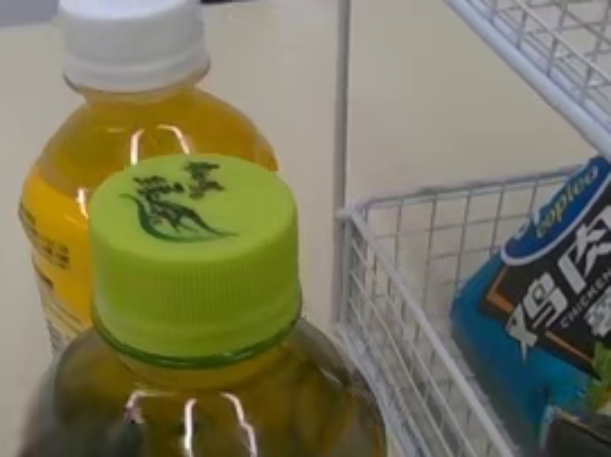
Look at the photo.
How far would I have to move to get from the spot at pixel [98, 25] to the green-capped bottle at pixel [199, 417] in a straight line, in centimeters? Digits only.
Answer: 9.2
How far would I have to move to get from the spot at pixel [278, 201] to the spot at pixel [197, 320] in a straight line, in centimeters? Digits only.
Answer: 2.0
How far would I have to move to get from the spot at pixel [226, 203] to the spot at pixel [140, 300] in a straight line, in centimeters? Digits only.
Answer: 1.8
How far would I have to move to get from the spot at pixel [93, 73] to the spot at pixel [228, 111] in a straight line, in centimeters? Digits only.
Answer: 3.5
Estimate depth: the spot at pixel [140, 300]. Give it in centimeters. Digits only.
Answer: 11.2
